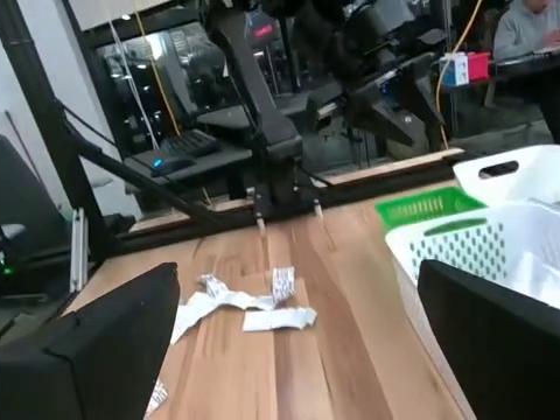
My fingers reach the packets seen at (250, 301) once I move 0.036 m left, 0.215 m down and 0.303 m forward.
